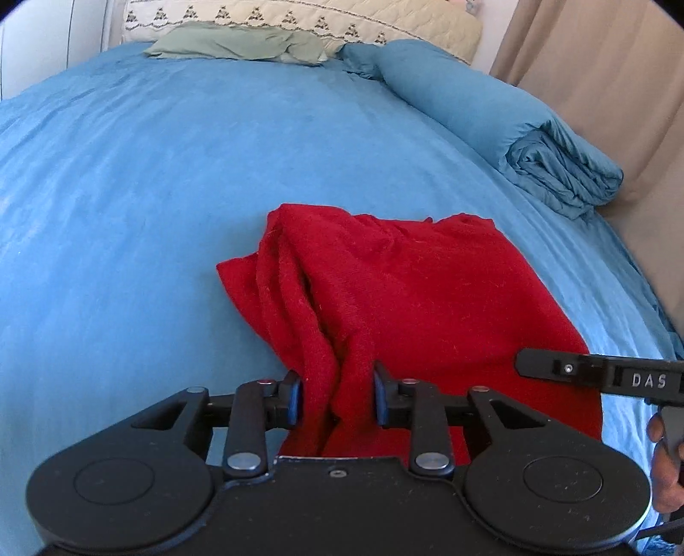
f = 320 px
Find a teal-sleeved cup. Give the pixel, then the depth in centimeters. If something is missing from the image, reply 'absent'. absent
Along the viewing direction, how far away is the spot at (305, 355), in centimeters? 13.8
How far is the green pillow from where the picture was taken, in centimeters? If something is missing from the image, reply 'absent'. 84.2
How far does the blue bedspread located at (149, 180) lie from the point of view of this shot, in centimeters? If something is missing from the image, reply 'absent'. 26.1
